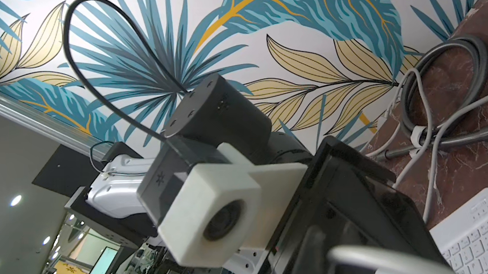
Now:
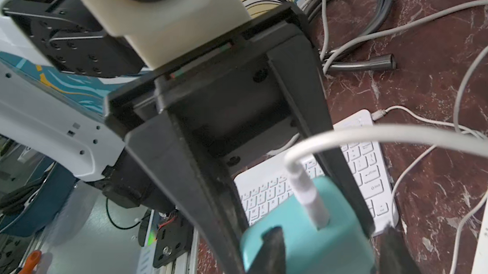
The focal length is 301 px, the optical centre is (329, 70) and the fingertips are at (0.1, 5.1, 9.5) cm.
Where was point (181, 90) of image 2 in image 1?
[284, 259]
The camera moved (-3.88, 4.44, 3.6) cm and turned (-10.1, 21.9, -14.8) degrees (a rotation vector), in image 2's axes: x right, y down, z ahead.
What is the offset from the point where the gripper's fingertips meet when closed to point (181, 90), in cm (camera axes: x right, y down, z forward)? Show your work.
Same point in image 1: (284, 259)
Lens distortion: small, but non-square pixels can throw off triangulation
Depth by eye: about 13.1 cm
Right of the camera = (x - centre x) * depth / focal length = (181 - 329) * 13.1 / 301 = -6.4 cm
Down from the camera = (y - centre y) * depth / focal length = (90 - 70) * 13.1 / 301 = 0.9 cm
From the fingertips = (right, down, depth) - fingertips = (-6.4, 0.9, 13.1) - (0.1, 5.1, 9.5) = (-6.5, -4.2, 3.6) cm
Between the fingers? no
